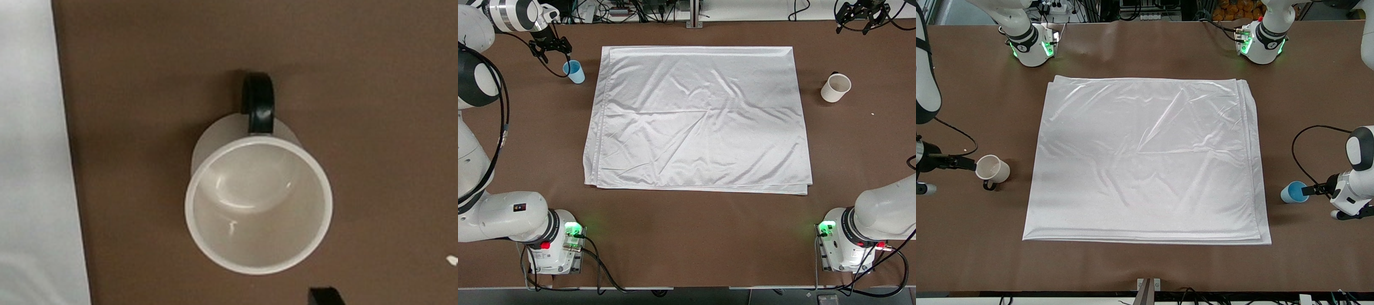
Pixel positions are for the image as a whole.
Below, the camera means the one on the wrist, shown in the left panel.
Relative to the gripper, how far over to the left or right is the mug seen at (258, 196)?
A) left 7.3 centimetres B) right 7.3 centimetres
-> B)
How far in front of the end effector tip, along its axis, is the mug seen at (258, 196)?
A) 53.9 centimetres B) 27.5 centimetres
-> B)
